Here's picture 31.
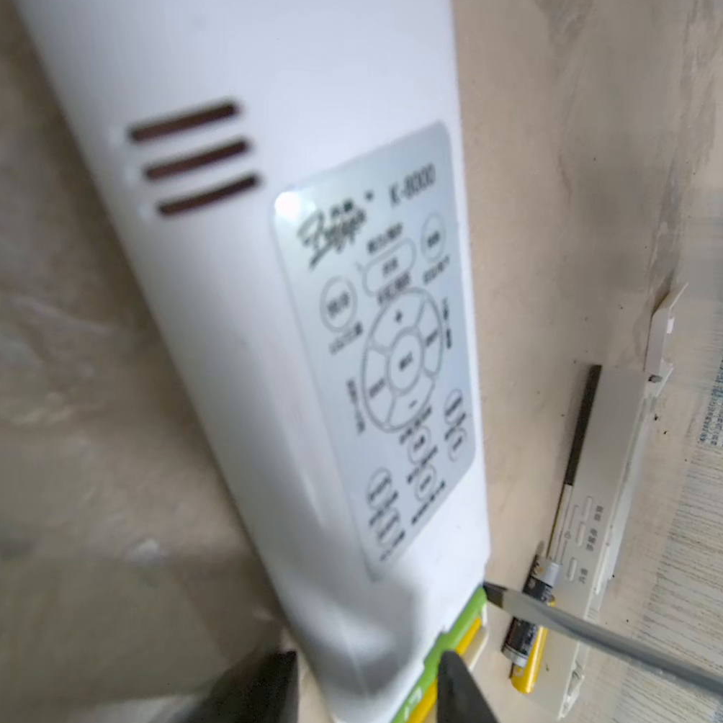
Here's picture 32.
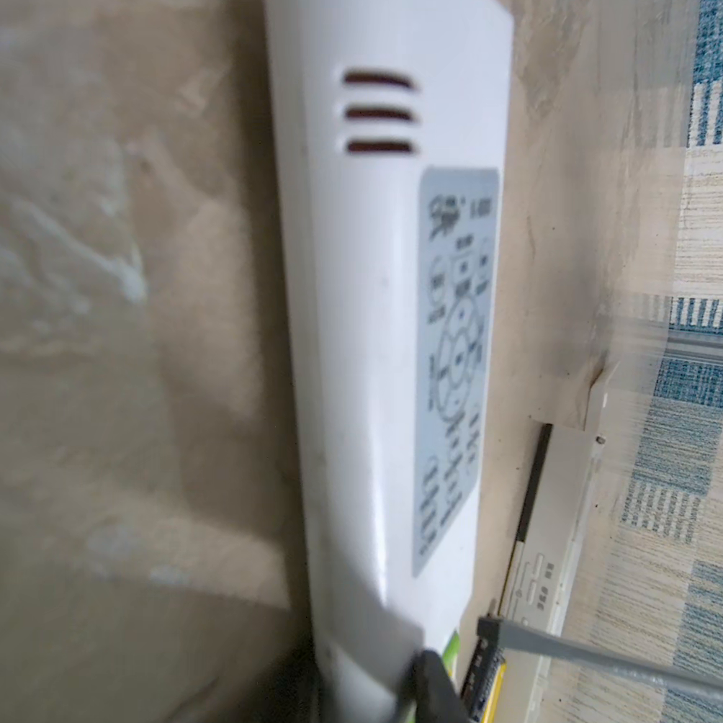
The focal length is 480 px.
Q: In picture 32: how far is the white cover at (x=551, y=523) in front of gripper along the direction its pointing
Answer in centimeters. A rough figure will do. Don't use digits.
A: ten centimetres
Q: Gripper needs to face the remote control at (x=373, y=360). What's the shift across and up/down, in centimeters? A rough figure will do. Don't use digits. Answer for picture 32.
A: zero centimetres right and six centimetres up
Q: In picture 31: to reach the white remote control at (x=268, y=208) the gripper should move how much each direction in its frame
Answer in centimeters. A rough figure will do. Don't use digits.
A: one centimetre left, eight centimetres up and one centimetre back
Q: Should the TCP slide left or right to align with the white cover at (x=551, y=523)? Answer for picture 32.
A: right
